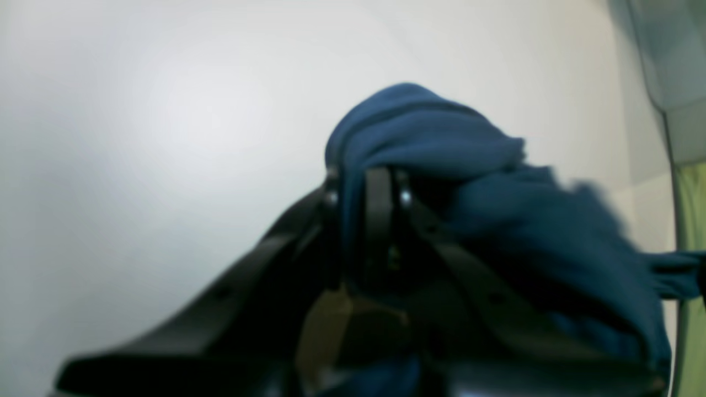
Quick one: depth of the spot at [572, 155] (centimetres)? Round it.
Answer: 35 centimetres
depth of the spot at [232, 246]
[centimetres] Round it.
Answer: 17 centimetres
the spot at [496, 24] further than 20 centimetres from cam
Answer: Yes
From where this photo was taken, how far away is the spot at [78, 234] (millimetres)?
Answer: 143 millimetres
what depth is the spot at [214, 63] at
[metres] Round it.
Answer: 0.18 metres
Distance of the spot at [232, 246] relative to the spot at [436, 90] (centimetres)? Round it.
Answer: 21 centimetres
